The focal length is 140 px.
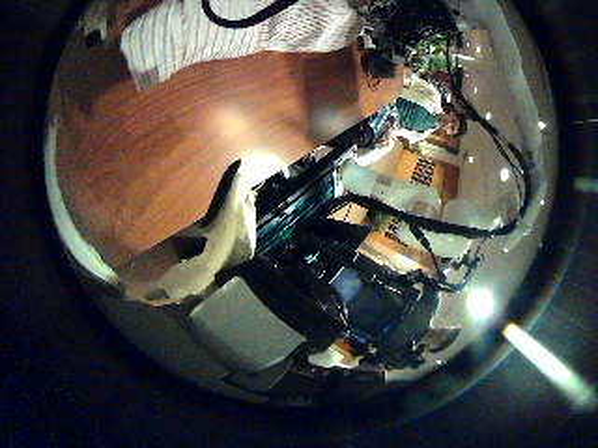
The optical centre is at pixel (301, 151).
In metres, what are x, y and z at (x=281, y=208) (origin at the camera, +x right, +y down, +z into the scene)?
(-0.048, 0.136, 0.321)

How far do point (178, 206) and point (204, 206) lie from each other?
33mm

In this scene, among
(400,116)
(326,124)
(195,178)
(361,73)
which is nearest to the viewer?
(195,178)

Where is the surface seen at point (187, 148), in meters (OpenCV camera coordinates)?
(-0.116, -0.003, 0.120)

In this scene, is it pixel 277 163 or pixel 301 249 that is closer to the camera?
pixel 277 163

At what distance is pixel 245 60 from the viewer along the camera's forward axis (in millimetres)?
134

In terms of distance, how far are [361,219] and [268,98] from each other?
16.389 feet

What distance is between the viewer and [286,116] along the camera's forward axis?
19.5 cm

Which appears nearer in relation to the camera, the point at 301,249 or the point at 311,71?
the point at 311,71

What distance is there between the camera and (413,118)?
94.0 centimetres

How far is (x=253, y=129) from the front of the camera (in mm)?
167

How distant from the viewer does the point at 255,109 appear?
0.527 ft

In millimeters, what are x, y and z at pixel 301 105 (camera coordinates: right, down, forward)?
(1, -69, 207)

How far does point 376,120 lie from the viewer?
81.8 cm

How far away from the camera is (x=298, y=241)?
0.40m

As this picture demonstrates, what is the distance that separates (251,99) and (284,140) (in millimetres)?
76

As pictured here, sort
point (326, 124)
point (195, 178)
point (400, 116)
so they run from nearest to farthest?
point (195, 178) → point (326, 124) → point (400, 116)

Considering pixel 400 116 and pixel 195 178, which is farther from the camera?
pixel 400 116

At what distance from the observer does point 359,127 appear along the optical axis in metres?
0.84

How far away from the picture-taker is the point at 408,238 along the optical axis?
0.28 metres

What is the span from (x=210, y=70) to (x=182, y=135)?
0.07 metres

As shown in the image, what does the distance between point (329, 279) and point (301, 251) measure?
0.471 ft

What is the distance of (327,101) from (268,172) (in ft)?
0.53
